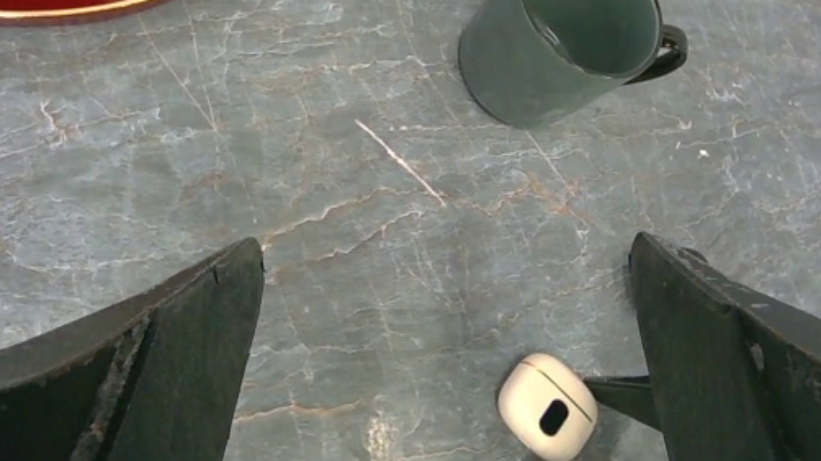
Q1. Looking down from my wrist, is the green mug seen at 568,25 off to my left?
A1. nope

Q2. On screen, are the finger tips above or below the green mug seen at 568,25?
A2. below

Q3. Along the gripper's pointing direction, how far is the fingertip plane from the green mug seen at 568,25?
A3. 250 millimeters

